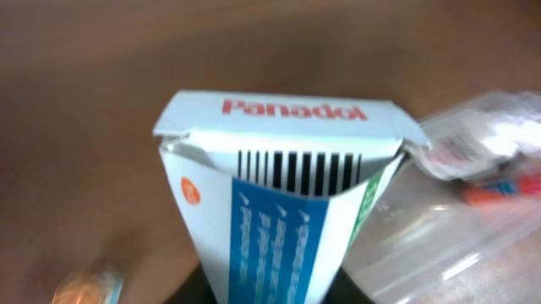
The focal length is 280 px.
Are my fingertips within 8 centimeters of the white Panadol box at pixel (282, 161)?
Yep.
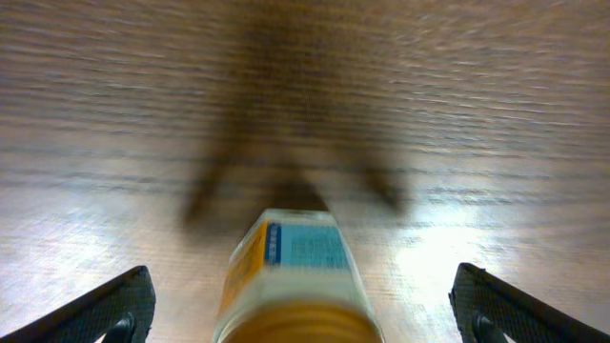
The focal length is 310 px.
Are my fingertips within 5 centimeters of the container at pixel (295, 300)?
Yep.
